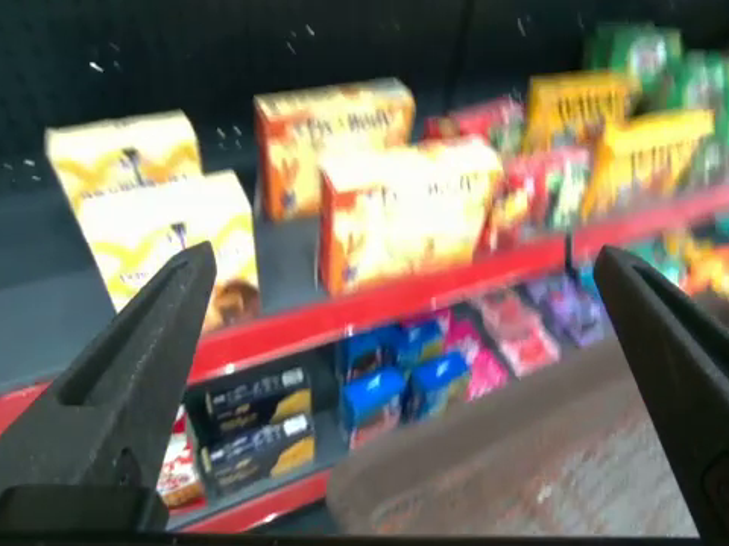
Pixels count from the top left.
Camera distance of the surface at (228, 111)?
Answer:
Approximately 63.8 cm.
Along the viewing direction, how far away is the surface at (422, 258)?
Answer:
Approximately 52.9 cm.
What distance separates the surface at (360, 203) from the surface at (228, 111)?
Answer:
Approximately 30.0 cm.
How far is the surface at (328, 144) from the surface at (514, 108)?
Answer:
Approximately 26.9 cm.
Depth reading at the surface at (328, 144)?
Answer:
Approximately 54.5 cm.
I'd like the distance from the camera to the surface at (585, 67).
Answer:
Approximately 82.8 cm.
Tell me if the surface at (514, 108) is beyond 40 cm from the camera.
Answer:
Yes.
Farther one, the surface at (360, 203) or the surface at (705, 131)?
Answer:
The surface at (705, 131).
